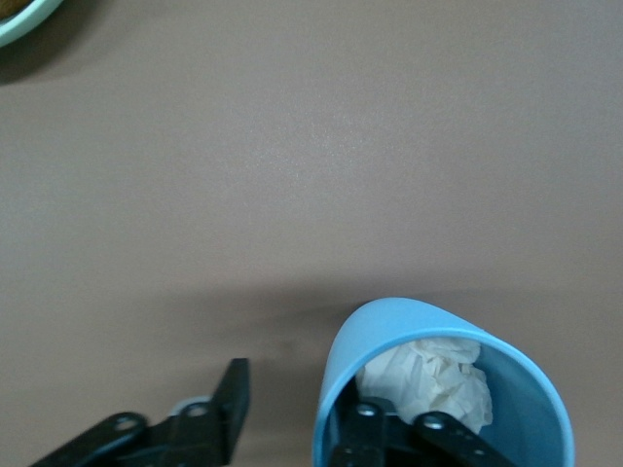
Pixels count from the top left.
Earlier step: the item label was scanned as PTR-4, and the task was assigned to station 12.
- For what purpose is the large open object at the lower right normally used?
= It is a cup, which is normally used for holding drinks.
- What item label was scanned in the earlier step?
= The item label scanned in the earlier step was PTR-4.
- Who's closer to the camera, the point at (x=91, y=141) or the point at (x=247, y=400)?
= point at (x=247, y=400)
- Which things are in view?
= A blue cup, crumpled white material, black gripper fingers, and part of a pale green round container.
- Give the 3D distance separating the blue cup @ (x=526, y=404) and the point at (x=2, y=282). (in cm) Round it. Digits only.
= 27
- What's the distance from my viewpoint to the blue cup @ (x=526, y=404)? (in cm) Round it. Digits only.
= 13
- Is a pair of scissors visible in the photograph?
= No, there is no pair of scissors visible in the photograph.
